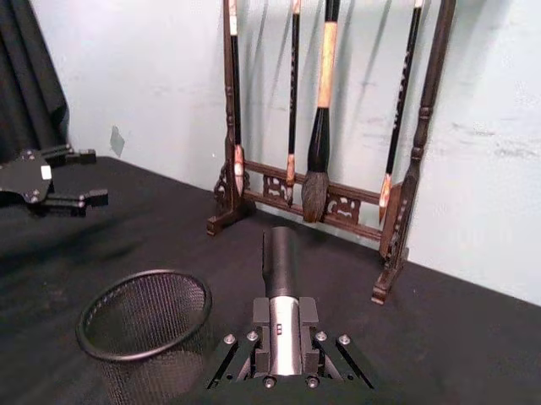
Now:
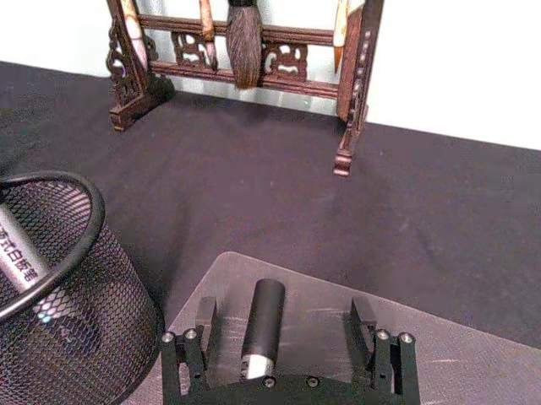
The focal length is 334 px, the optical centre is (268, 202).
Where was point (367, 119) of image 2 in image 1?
[406, 258]
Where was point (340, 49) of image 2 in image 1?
[383, 208]
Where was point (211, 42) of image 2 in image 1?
[291, 187]
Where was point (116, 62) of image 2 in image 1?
[220, 188]
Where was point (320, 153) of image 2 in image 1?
[362, 281]
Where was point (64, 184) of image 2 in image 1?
[188, 278]
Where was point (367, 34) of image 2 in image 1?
[404, 202]
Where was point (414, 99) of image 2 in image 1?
[447, 250]
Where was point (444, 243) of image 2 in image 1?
[455, 379]
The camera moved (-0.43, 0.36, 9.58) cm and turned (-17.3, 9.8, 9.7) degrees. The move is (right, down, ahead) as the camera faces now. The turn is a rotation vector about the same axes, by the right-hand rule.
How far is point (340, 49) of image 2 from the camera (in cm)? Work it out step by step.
Same point in image 1: (383, 208)
Lens distortion: small
Corrected for the turn = (383, 208) rotated by (17.3, -9.8, -9.7) degrees = (317, 92)
Disparity in y = 92 - 49 = 43 px
Pixels from centre = 92 - 202 = -110 px
Depth = (focal length * move down - pixels from centre * move ahead) / disparity = (334 * 0.36 - (-110) * 9.58) / 43 = (120.24 - (-1053.8)) / 43 = 1174.04 / 43 = 27.3 cm
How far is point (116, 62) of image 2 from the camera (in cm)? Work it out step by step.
Same point in image 1: (220, 188)
Lens distortion: small
Corrected for the turn = (220, 188) rotated by (17.3, -9.8, -9.7) degrees = (144, 94)
Disparity in y = 94 - 62 = 32 px
Pixels from centre = 94 - 202 = -108 px
Depth = (focal length * move down - pixels from centre * move ahead) / disparity = (334 * 0.36 - (-108) * 9.58) / 32 = (120.24 - (-1034.64)) / 32 = 1154.88 / 32 = 36.1 cm
